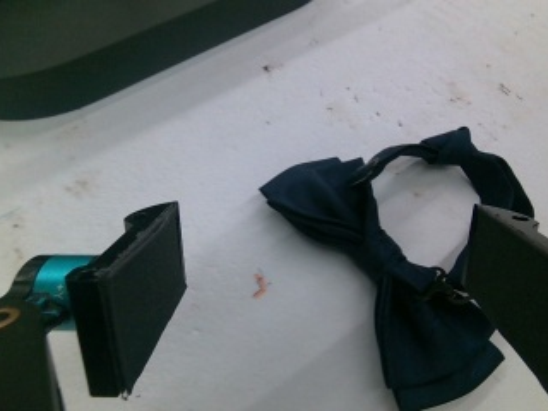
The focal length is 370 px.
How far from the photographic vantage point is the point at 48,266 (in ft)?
0.260

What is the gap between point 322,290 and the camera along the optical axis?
0.544 ft

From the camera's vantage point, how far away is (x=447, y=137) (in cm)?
18.5

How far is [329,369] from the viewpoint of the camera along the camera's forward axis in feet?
0.493

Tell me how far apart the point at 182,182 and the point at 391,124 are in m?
0.121

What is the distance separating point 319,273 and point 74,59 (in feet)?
0.544

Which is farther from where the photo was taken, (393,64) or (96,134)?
(393,64)

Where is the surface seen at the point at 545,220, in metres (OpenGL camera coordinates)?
(0.136, -0.007, -0.179)

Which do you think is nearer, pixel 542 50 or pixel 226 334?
pixel 226 334

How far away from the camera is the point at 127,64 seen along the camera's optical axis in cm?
21.5

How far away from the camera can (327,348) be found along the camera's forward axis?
0.154 metres

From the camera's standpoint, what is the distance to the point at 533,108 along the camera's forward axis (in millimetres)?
214

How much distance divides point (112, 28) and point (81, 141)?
97mm

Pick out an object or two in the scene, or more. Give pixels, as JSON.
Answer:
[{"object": "dark bow tie", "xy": [405, 283]}]

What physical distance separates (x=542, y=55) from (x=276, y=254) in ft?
0.727

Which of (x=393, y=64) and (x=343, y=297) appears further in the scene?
(x=393, y=64)

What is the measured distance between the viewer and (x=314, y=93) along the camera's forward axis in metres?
0.223

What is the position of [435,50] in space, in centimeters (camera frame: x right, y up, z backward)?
(10.6, 10.2, -23.9)
